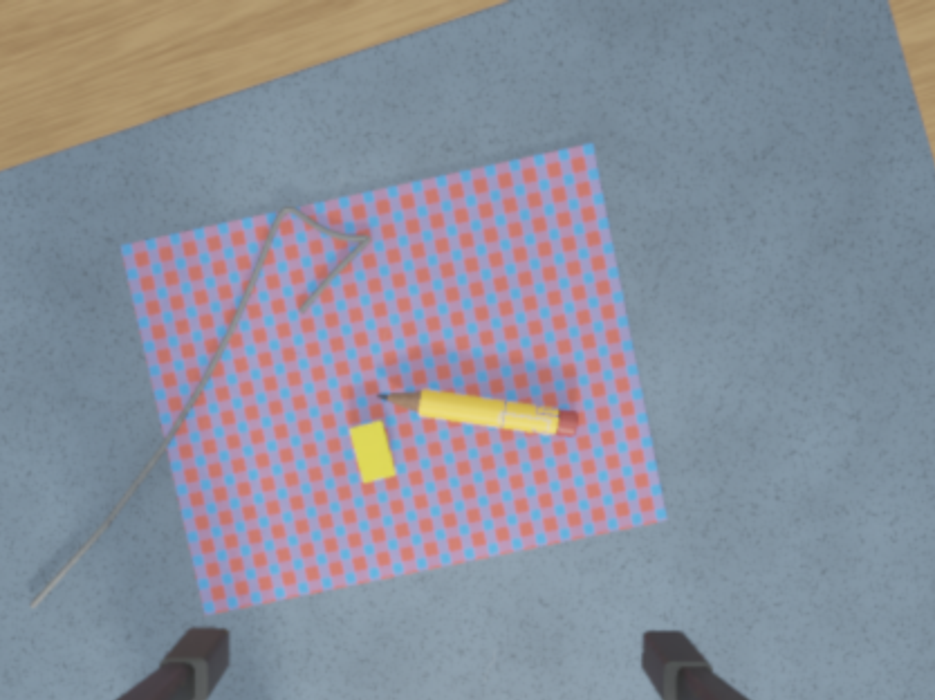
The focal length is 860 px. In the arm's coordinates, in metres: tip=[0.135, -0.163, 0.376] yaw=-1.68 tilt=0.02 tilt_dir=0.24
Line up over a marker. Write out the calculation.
Marker: at (487, 411)
Spot straight below the gripper: (439, 458)
Error right in the image ≈ 0.026 m
Error up in the image ≈ 0.028 m
Image right, in the arm's axes = (cos(yaw), sin(yaw)) = (cos(-1.68), sin(-1.68)) = (-0.109, -0.994)
Image up, in the arm's axes = (-sin(yaw), cos(yaw)) = (0.994, -0.109)
Move = error right * image right + error up * image up = 0.026 * (-0.109, -0.994) + 0.028 * (0.994, -0.109) = (0.025, -0.029) m
Target = tip + move = (0.135, -0.163) + (0.025, -0.029) = (0.160, -0.192) m
Length of the move = sqrt(0.025^2 + (-0.029)^2) = 0.038 m
Already lined up (within 0.02 m)? 0.038 >= 0.02, so no
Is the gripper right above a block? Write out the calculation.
Block: at (373, 452)
Spot straight below the gripper: (439, 458)
Error right in the image ≈ -0.036 m
Error up in the image ≈ 0.005 m
Image right, in the arm's axes = (cos(yaw), sin(yaw)) = (cos(-1.68), sin(-1.68)) = (-0.109, -0.994)
Image up, in the arm's axes = (-sin(yaw), cos(yaw)) = (0.994, -0.109)
Move = error right * image right + error up * image up = -0.036 * (-0.109, -0.994) + 0.005 * (0.994, -0.109) = (0.009, 0.035) m
Target = tip + move = (0.135, -0.163) + (0.009, 0.035) = (0.144, -0.128) m
Length of the move = sqrt(0.009^2 + 0.035^2) = 0.036 m
Lined up (within 0.02 m)? 0.036 >= 0.02, so no
